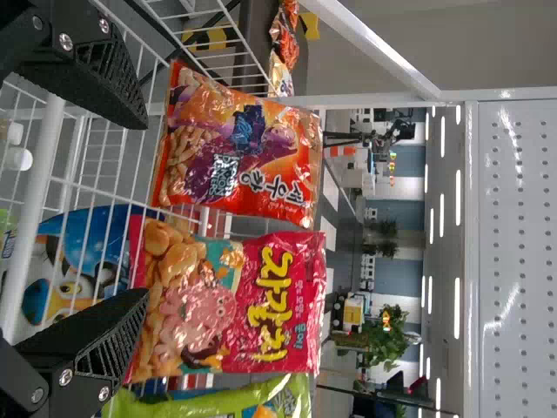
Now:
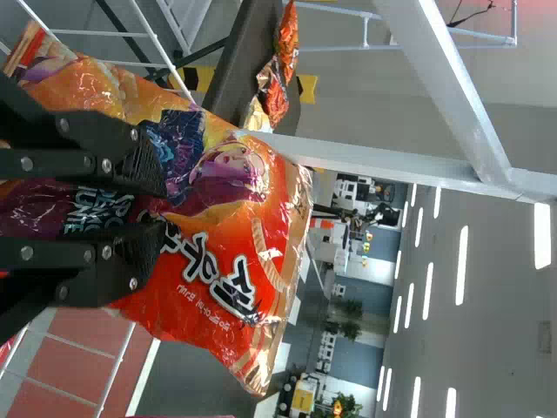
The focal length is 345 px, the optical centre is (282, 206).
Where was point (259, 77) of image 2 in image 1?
[271, 31]
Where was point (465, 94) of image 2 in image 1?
[401, 67]
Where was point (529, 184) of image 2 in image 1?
[449, 97]
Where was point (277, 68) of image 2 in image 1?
[284, 18]
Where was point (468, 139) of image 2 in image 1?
[410, 83]
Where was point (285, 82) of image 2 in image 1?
[293, 28]
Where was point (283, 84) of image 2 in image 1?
[291, 30]
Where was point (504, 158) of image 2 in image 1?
[433, 87]
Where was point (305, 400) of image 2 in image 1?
[354, 314]
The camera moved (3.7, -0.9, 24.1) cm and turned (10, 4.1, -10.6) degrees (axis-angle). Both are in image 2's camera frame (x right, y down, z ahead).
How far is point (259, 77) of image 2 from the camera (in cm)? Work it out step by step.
Match in image 1: (271, 31)
Lens distortion: small
Corrected for the turn = (271, 31) rotated by (-10, -4.1, 10.6) degrees = (273, 99)
Disparity in y = 99 − 77 = 22 px
Pixels from centre = 99 − 206 = -107 px
Depth = (focal length × move down − pixels from centre × move ahead) / disparity = (345 × (-0.9) − (-107) × 24.1) / 22 = (-310.5 − (-2578.7)) / 22 = 2268.2 / 22 = 103.1 cm
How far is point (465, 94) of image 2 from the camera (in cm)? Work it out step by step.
Match in image 1: (401, 67)
Lens distortion: small
Corrected for the turn = (401, 67) rotated by (-10, -4.1, 10.6) degrees = (386, 155)
Disparity in x = 386 − 465 = -79 px
Pixels from centre = 386 − 282 = 104 px
Depth = (focal length × move right − pixels from centre × move ahead) / disparity = (345 × 3.7 − 104 × 24.1) / (-79) = (1276.5 − 2506.4) / (-79) = -1229.9 / (-79) = 15.6 cm
